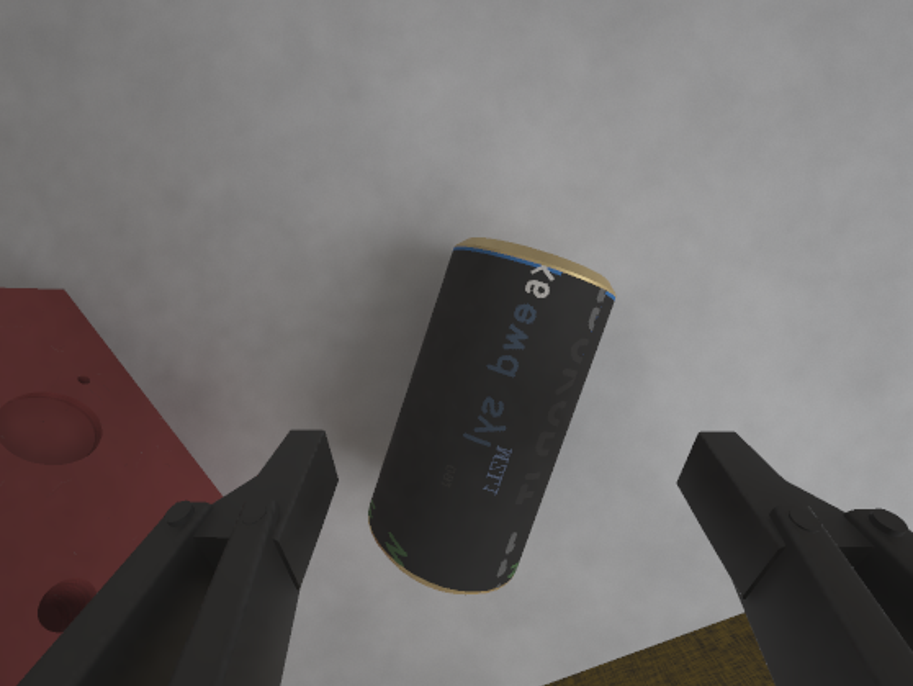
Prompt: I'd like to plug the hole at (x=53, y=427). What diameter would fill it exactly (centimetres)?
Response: Approximately 3.3 centimetres.

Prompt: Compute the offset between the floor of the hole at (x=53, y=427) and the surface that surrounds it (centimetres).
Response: Approximately 0.4 centimetres.

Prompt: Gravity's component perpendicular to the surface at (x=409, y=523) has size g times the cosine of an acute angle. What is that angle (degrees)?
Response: Approximately 29°.

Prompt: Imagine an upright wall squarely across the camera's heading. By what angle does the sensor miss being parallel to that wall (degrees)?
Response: Approximately 83°.

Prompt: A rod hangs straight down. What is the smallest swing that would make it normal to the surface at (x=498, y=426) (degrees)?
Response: Approximately 2°.

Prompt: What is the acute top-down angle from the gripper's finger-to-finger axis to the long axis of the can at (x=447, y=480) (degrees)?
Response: Approximately 71°.

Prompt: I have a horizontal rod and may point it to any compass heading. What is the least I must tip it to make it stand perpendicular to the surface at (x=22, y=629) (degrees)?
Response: Approximately 0°.

